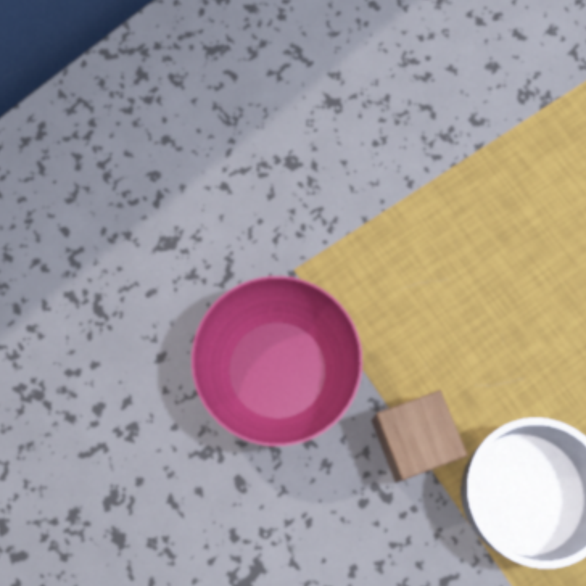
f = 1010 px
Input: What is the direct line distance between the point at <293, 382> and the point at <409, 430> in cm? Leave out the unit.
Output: 10.1
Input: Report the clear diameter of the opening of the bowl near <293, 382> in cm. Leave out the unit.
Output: 11.8
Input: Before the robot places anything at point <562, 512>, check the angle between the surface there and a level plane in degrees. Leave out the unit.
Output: 0
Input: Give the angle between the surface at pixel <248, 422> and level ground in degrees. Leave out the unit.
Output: 59
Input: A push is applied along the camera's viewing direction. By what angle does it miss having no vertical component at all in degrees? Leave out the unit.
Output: 77
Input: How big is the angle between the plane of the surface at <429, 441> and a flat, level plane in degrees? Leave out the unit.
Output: 0
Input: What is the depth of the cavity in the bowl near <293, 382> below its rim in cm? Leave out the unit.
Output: 5.1
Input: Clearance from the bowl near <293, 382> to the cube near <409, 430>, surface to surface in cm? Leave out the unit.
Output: 1.9
